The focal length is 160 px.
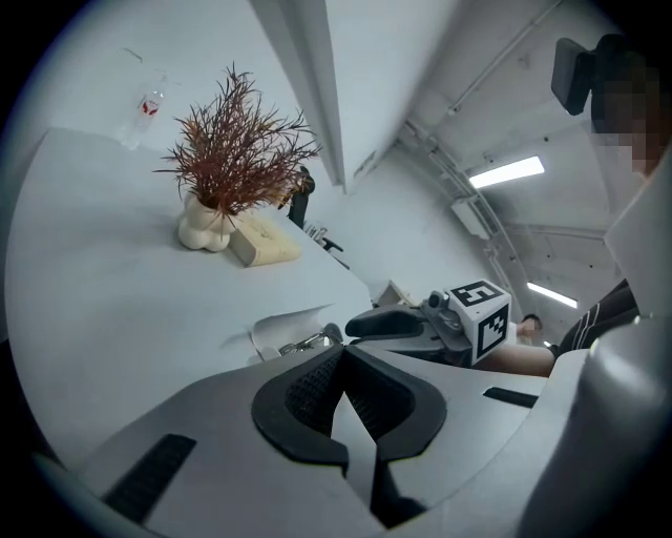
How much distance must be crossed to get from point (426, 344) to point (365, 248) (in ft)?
11.150

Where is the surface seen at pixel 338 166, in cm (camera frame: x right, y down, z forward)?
(-1.7, -131.3, 185.9)

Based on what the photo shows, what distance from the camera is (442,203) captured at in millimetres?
3101

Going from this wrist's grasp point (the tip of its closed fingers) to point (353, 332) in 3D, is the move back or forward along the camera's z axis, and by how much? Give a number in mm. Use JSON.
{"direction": "forward", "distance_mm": 76}

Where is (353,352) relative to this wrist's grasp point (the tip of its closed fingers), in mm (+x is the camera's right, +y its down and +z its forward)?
(1, 2, -13)

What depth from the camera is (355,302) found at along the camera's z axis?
60.8 centimetres

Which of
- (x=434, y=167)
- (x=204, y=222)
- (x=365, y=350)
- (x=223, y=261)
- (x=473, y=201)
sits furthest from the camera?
(x=434, y=167)

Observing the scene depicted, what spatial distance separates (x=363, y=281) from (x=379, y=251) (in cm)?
76.9

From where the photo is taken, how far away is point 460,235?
3225 millimetres

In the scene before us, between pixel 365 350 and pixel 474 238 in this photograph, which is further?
pixel 474 238

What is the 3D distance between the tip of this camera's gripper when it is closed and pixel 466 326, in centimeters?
12.7

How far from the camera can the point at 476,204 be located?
2390mm

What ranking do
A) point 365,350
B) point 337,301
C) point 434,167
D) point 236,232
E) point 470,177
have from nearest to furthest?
point 365,350, point 236,232, point 337,301, point 470,177, point 434,167

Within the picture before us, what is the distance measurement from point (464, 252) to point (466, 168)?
1.972 metres

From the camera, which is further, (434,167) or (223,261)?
(434,167)

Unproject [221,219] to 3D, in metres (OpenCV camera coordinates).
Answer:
(-0.189, -0.078, 0.214)

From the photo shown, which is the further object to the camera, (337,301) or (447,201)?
(447,201)

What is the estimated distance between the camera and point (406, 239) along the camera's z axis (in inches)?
132.03

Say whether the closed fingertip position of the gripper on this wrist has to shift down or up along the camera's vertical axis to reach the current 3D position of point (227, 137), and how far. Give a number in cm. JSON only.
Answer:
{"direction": "up", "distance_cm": 21.5}

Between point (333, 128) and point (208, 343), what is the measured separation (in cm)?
150.0

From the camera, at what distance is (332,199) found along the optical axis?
114.01 inches

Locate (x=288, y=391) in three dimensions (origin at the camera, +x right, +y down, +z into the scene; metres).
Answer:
(-0.021, 0.049, 0.052)

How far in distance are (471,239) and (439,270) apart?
46.15 inches

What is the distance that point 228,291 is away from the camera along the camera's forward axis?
0.217 m

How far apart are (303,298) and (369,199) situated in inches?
130.56

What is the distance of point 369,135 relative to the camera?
1.507 meters

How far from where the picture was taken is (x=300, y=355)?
0.286ft
